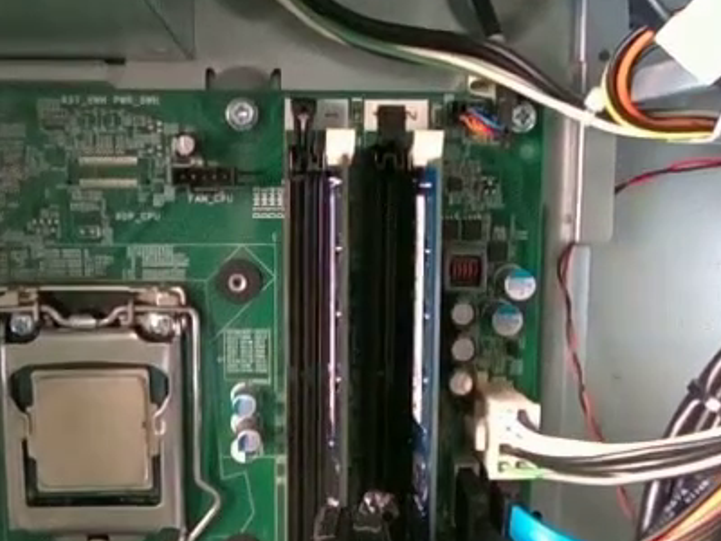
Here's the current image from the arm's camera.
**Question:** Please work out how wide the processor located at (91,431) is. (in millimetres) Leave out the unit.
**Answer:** 33

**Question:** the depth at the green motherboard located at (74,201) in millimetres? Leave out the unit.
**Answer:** 185

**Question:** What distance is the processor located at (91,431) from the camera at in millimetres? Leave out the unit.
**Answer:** 185

